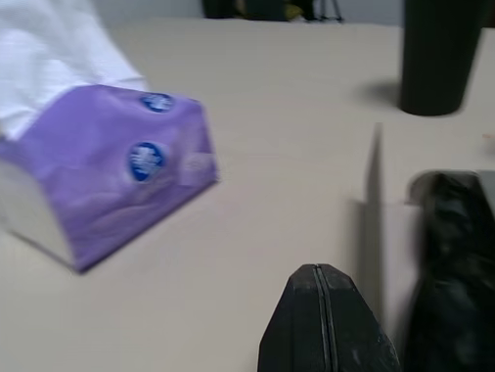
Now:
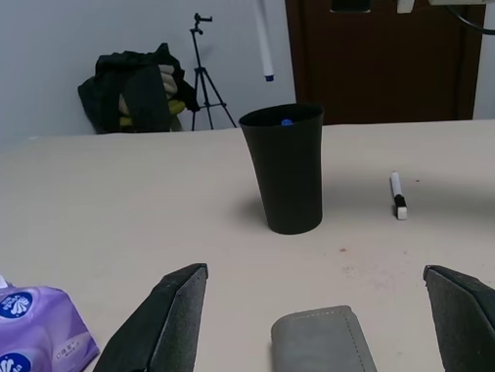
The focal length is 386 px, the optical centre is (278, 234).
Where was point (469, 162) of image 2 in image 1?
out of view
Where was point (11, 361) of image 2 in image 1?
[149, 150]
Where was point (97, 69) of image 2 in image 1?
out of view
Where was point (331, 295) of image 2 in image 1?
hidden
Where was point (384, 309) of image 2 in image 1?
out of view
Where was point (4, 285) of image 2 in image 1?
[147, 90]
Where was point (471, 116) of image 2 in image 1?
out of view
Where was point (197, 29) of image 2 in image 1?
out of view
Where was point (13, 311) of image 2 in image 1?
[155, 106]
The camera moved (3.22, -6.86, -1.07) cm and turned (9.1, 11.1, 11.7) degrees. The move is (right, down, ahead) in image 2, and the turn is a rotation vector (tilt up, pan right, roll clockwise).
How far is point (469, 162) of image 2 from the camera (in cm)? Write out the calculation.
Match in image 1: out of view, so can't triangulate
Estimated depth ≈ 49.0 cm
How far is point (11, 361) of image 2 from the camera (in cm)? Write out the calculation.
Match in image 1: (149, 150)
Lens distortion: small
Without the rotation = (149, 150) rotated by (-9.1, -11.1, -11.7) degrees = (53, 245)
Disparity in y = 245 − 361 = -116 px
Pixels from centre = 245 − 234 = 11 px
Depth = (focal length × move down − pixels from centre × move ahead) / disparity = (386 × (-6.86) − 11 × (-1.07)) / (-116) = (-2647.96 − (-11.77)) / (-116) = -2636.19 / (-116) = 22.7 cm
